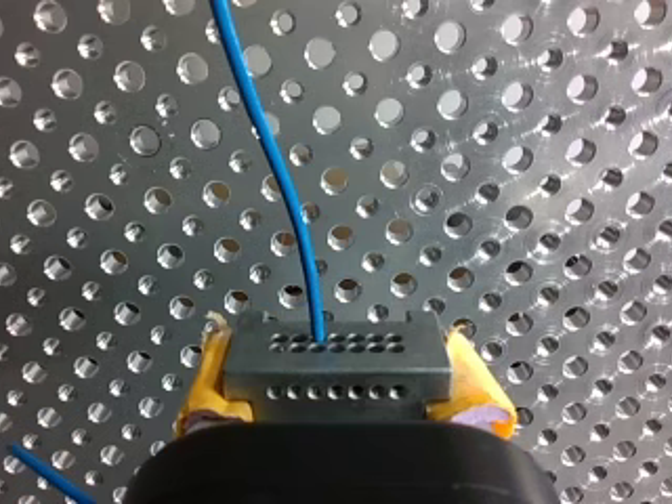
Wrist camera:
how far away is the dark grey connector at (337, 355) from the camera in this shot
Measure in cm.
11.7

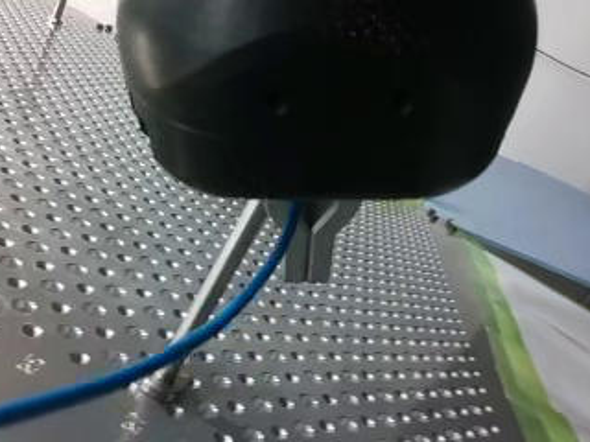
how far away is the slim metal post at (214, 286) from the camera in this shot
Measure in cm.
19.3

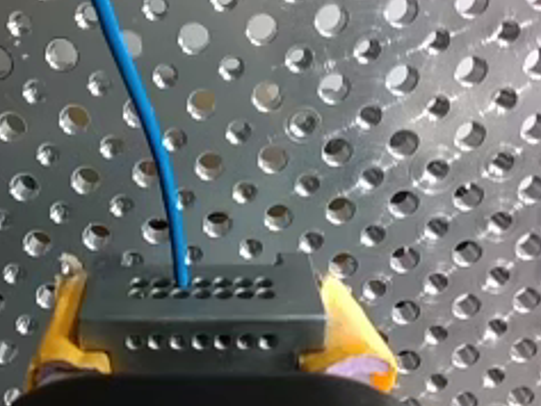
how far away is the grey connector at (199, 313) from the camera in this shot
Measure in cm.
11.5

